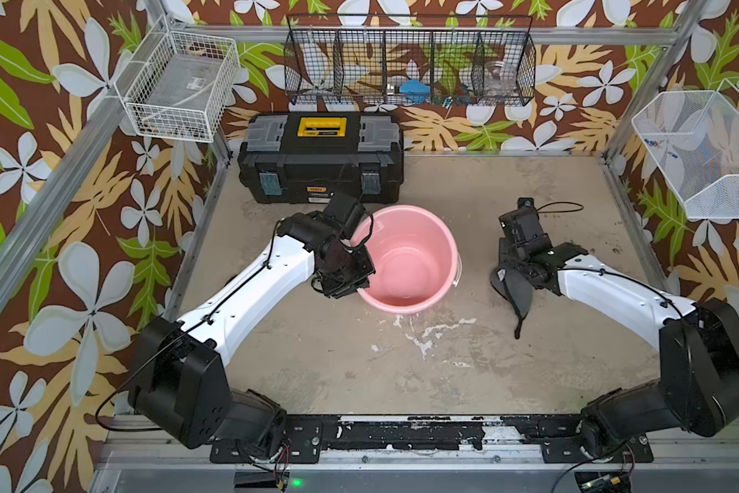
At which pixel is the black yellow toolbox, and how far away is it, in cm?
(288, 158), 98.3 cm
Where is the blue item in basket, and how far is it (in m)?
(416, 91), 0.962 m
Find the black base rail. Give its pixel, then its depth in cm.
(301, 440), 75.4 cm
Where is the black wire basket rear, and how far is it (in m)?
(385, 57), 0.988 m
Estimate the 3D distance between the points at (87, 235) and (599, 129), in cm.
127.7
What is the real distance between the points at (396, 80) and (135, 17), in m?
0.579
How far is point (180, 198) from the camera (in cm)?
103.0
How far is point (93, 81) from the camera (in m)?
0.728
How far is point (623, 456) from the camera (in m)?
0.737
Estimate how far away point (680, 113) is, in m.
0.972
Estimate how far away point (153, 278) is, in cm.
91.2
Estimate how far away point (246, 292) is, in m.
0.486
